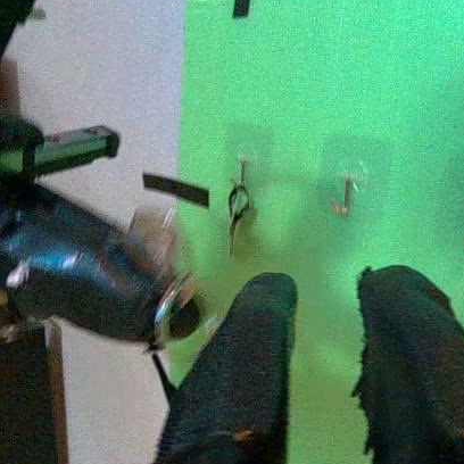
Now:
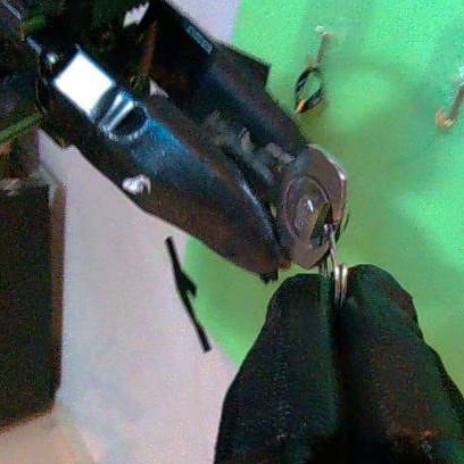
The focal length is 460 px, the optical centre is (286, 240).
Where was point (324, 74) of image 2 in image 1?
[249, 190]
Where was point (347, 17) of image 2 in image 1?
[257, 143]
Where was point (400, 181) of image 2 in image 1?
[322, 264]
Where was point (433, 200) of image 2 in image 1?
[350, 274]
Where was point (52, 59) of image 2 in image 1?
moved
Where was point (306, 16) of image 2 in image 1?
[228, 148]
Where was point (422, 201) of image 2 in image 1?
[342, 277]
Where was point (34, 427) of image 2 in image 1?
out of view
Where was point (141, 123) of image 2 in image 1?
moved
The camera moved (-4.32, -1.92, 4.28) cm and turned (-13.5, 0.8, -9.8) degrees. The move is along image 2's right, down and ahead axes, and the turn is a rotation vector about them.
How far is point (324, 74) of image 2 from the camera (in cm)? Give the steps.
Match in image 1: (249, 190)
Lens distortion: small
With the camera's turn undone = (249, 190) rotated by (13.5, -0.8, 9.8) degrees = (259, 69)
Disparity in x = 259 - 324 = -65 px
Pixels from centre = 259 - 286 = -27 px
Depth = (focal length * move right - pixels from centre * move ahead) / disparity = (460 * (-4.32) - (-27) * 4.28) / (-65) = (-1987.2 - (-115.56)) / (-65) = -1871.64 / (-65) = 28.8 cm
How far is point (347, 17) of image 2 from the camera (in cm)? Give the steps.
Match in image 1: (257, 143)
Lens distortion: small
With the camera's turn undone = (257, 143) rotated by (13.5, -0.8, 9.8) degrees = (276, 17)
Disparity in x = 276 - 347 = -71 px
Pixels from centre = 276 - 286 = -10 px
Depth = (focal length * move right - pixels from centre * move ahead) / disparity = (460 * (-4.32) - (-10) * 4.28) / (-71) = (-1987.2 - (-42.8)) / (-71) = -1944.4 / (-71) = 27.4 cm
